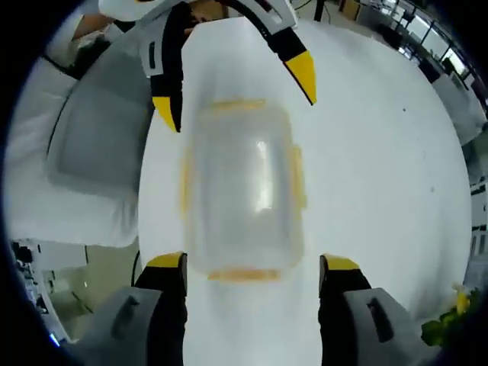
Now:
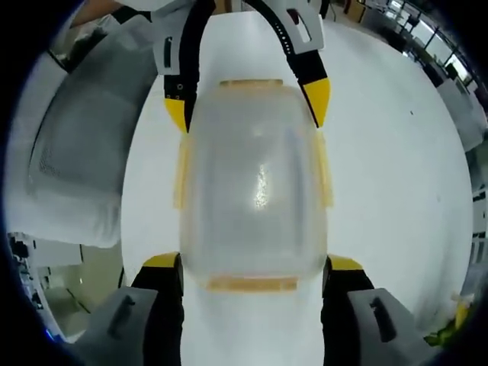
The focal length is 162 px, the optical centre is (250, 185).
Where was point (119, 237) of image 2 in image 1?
[136, 235]
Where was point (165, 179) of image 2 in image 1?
[182, 176]
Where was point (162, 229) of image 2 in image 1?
[180, 221]
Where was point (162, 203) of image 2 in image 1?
[180, 197]
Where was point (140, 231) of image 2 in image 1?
[158, 224]
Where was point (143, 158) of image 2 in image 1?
[159, 157]
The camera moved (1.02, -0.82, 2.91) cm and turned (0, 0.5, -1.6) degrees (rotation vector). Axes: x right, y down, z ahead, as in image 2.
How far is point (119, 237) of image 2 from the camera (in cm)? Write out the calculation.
Same point in image 1: (136, 235)
Lens distortion: too large to triangulate
Estimated depth ≈ 18.5 cm
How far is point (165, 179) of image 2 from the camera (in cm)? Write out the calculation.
Same point in image 1: (182, 176)
Lens distortion: too large to triangulate
Estimated depth ≈ 19.3 cm
